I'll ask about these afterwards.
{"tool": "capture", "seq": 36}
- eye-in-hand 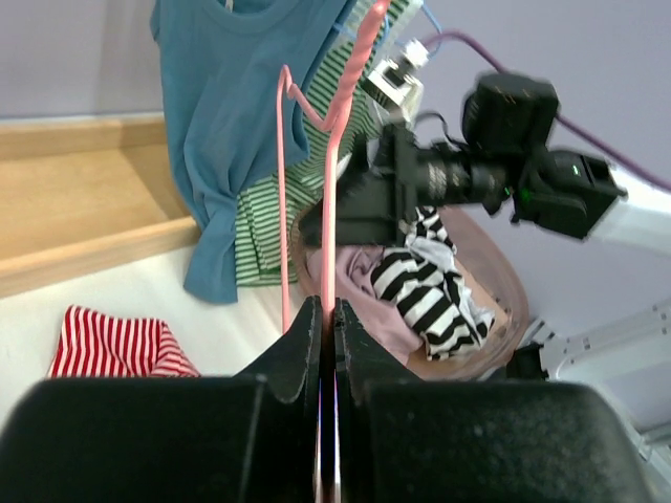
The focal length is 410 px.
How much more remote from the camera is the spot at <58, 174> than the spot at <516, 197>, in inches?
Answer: 8.3
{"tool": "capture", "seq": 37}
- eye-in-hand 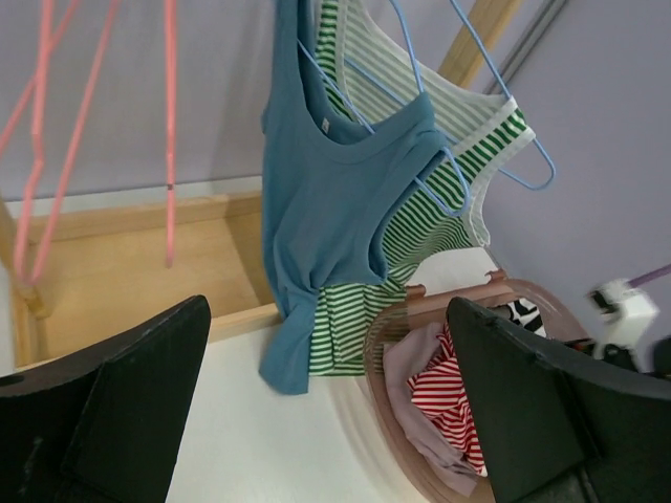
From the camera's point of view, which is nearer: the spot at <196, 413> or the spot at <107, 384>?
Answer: spot at <107, 384>
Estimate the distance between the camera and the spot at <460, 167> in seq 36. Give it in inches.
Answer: 14.5
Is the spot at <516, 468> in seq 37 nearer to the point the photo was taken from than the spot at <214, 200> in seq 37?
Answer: Yes
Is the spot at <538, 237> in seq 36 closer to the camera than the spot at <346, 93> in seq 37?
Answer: No
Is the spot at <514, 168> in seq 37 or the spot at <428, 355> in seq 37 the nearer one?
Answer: spot at <428, 355> in seq 37
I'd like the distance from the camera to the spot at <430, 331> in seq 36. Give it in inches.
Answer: 23.8
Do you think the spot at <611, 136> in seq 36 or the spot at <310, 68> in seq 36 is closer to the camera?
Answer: spot at <310, 68> in seq 36
